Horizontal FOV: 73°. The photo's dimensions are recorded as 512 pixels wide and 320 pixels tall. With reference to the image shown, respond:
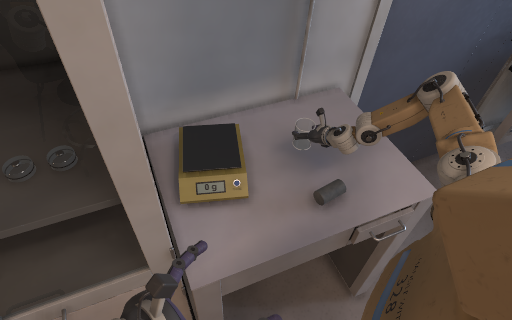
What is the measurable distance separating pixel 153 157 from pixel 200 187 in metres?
0.257

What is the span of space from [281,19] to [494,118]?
2.154m

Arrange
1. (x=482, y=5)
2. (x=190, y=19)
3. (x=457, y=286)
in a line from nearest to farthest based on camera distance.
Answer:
(x=457, y=286) < (x=190, y=19) < (x=482, y=5)

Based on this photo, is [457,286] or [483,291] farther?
[457,286]

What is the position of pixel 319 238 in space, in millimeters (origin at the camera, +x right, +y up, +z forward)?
(195, -241, 1063)

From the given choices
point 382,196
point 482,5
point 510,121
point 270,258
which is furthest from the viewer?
point 510,121

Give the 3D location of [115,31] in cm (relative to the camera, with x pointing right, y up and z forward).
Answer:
(-41.7, 38.1, 102.6)

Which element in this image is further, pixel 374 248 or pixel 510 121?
pixel 510 121

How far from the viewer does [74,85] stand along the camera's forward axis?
1.485 ft

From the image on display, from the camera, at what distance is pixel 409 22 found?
1.499 metres

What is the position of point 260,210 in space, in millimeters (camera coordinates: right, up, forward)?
(15, -164, 1121)

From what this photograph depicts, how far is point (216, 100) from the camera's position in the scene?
1369 mm

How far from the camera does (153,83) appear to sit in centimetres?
120.1

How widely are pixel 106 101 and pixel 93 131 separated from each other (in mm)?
57

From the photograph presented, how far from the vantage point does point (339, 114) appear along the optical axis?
145.9 centimetres

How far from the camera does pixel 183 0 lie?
1042mm

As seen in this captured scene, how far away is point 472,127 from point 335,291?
4.757 feet

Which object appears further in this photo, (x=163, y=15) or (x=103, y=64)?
(x=163, y=15)

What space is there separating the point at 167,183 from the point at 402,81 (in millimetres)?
1310

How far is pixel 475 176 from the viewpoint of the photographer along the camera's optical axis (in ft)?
1.070

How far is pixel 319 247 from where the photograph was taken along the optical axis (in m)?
1.117

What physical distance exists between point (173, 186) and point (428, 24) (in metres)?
1.324

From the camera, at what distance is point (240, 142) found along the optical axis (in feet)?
4.031
